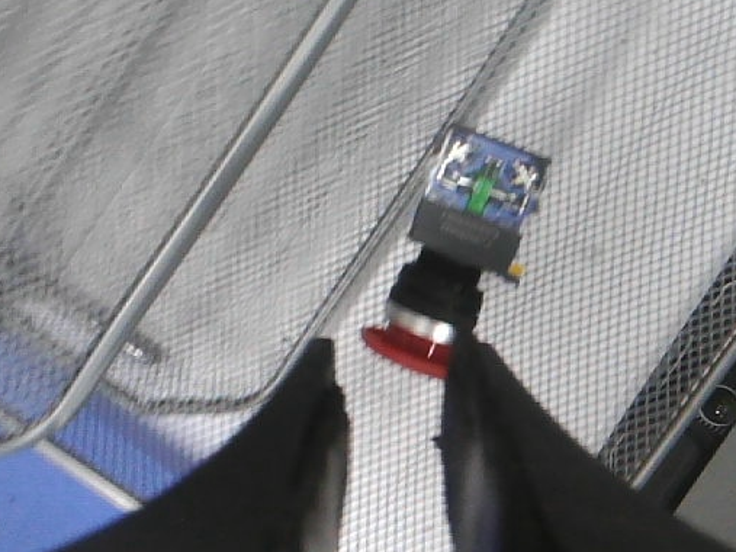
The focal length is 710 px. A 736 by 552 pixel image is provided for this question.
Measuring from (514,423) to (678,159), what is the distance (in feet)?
0.844

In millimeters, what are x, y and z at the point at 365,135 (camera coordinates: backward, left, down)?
(-326, 1, -65)

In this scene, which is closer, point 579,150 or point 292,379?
point 292,379

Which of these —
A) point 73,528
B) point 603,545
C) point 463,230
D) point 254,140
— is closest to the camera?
point 603,545

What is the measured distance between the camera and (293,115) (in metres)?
0.327

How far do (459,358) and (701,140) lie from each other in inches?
9.53

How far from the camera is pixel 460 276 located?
21.3 cm

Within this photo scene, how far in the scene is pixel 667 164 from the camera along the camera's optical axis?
31.0cm

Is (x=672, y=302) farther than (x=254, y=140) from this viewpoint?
Yes

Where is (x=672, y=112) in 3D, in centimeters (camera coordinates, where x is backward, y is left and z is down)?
(-30.9, -13.6, -7.3)

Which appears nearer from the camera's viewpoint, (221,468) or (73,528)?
(221,468)

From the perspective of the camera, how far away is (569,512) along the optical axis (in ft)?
0.237

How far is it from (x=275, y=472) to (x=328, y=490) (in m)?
0.027

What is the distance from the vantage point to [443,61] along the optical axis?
0.321 meters

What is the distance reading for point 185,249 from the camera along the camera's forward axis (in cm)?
19.5

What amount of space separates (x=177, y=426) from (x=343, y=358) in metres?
0.085

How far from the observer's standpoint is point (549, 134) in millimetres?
317

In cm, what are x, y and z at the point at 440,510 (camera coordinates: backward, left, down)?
(-33.6, -3.4, 10.8)

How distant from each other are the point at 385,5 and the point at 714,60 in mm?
149

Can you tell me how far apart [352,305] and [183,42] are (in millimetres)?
145

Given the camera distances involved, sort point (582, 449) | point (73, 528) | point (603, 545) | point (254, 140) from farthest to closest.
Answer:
point (73, 528), point (254, 140), point (582, 449), point (603, 545)

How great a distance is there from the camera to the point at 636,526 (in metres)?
0.070

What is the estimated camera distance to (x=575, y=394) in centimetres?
32.1
